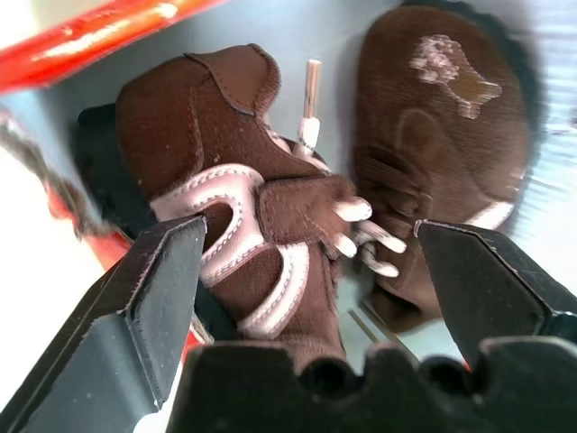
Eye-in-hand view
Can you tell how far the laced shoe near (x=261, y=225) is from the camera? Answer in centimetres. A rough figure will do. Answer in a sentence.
It's about 11 cm away.

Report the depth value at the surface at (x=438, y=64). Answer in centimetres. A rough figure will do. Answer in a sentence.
That's 12 cm.

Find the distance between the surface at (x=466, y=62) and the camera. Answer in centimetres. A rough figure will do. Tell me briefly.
Close to 12 cm.

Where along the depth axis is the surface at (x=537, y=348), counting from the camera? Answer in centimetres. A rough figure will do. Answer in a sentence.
It's roughly 5 cm from the lens.

